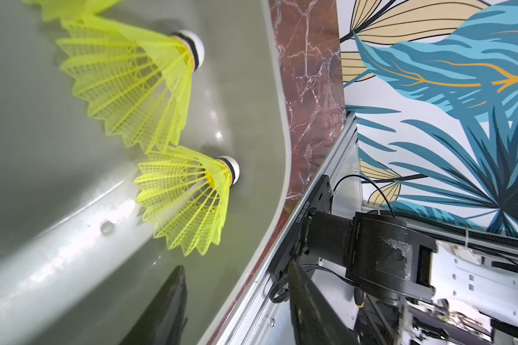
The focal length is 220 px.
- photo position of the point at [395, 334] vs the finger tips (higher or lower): lower
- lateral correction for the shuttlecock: 0.037 metres left
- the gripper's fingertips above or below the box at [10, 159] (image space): below
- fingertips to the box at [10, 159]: 0.115 metres
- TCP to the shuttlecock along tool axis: 0.075 metres
